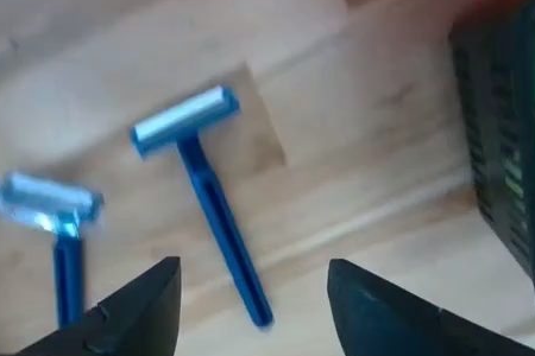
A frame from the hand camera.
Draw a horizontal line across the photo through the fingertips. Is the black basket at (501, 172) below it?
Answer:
no
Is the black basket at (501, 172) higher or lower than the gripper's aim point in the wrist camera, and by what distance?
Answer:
up: 0.021 metres
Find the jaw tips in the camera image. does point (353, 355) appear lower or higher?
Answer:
lower
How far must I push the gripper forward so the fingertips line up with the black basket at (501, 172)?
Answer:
approx. 0.041 metres
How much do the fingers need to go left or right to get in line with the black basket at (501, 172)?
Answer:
right: 0.095 metres
